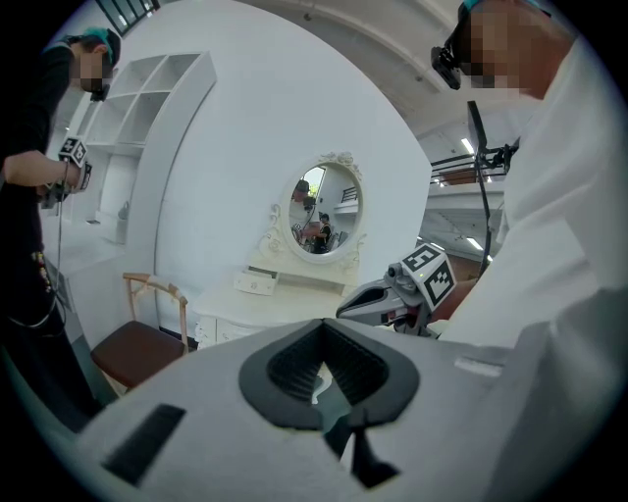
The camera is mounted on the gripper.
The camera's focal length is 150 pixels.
Let me know the depth of the spot at pixel (x=376, y=333). Use metres. -> 0.086 meters
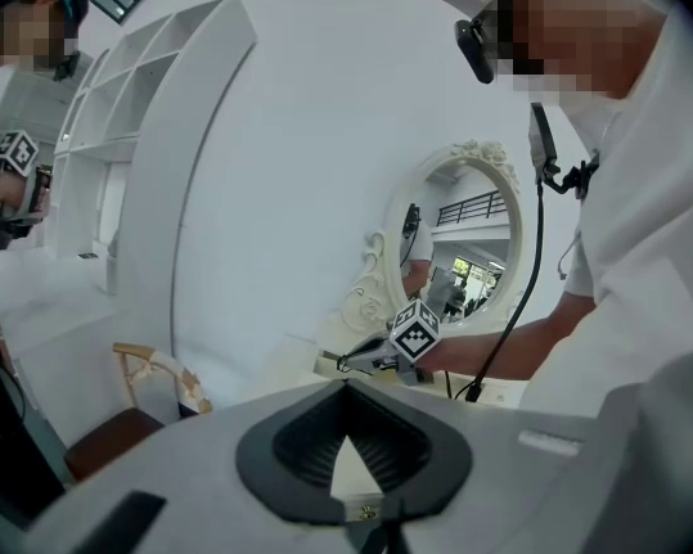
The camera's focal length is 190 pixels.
Let me know the depth of the spot at pixel (x=187, y=207). Use metres. -> 0.614 meters
